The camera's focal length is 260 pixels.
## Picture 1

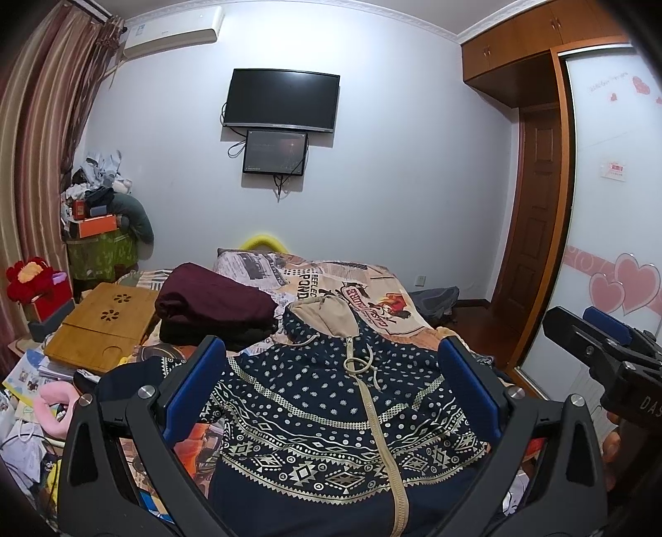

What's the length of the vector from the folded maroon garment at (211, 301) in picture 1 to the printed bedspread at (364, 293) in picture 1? 22.6 in
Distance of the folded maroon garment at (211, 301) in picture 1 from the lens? 20.5 in
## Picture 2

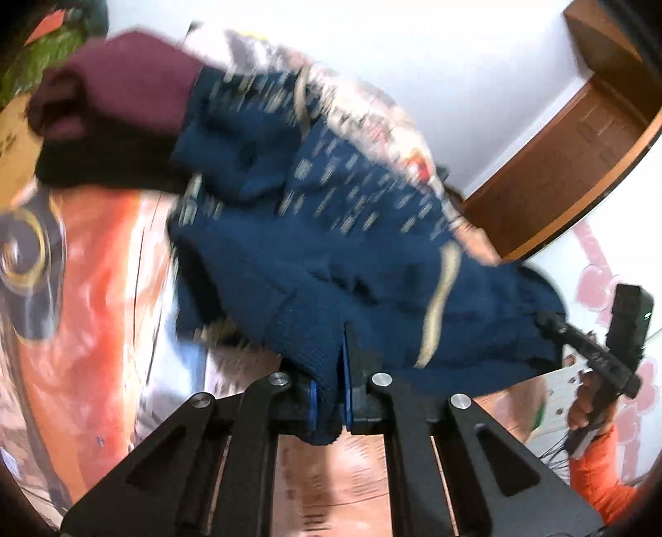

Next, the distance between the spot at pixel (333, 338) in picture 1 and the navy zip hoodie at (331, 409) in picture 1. 8.0 in
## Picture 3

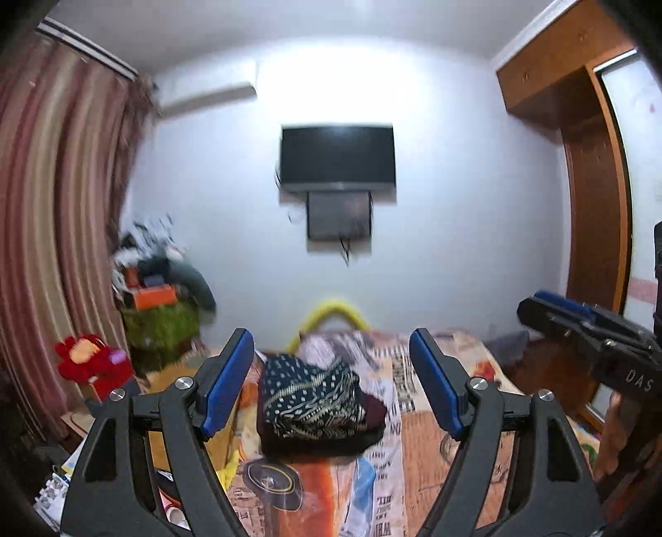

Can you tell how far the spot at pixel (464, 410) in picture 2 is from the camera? 2.4 in
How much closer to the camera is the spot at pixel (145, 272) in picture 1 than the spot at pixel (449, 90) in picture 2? 7.4 in
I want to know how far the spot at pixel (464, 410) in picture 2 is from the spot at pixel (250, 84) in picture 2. 10.3 in
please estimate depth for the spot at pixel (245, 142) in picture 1 55.1 in
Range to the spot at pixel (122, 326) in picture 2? 5.6 in
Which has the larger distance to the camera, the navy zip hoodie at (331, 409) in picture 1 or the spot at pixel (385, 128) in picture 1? The spot at pixel (385, 128) in picture 1
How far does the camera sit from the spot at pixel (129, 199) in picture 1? 48.6 in
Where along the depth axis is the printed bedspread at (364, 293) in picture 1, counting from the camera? 37.0 in
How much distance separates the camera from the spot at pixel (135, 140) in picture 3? 55.7 in
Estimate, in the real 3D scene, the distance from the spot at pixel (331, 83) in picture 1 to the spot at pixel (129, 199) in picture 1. 60.6 in
